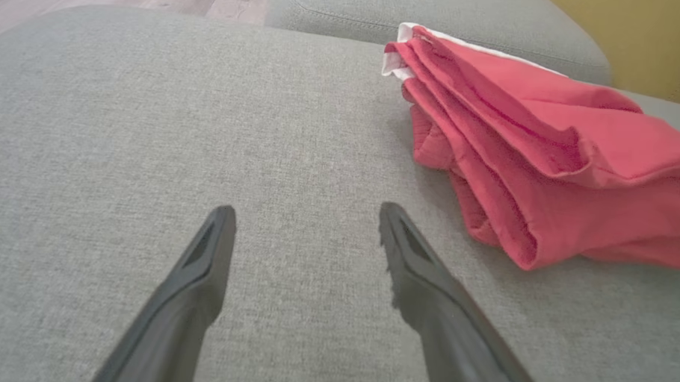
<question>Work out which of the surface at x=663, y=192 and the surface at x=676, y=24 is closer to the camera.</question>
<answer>The surface at x=663, y=192</answer>
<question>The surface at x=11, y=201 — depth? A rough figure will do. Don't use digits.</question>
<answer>Fifteen centimetres</answer>
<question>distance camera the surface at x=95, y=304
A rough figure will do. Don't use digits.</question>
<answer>Thirteen centimetres</answer>
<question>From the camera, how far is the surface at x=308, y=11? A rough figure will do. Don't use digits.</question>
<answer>Fifty-two centimetres</answer>
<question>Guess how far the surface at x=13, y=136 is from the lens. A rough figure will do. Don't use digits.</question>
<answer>Eighteen centimetres</answer>
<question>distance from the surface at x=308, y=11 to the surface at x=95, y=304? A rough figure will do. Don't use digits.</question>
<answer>Forty-nine centimetres</answer>
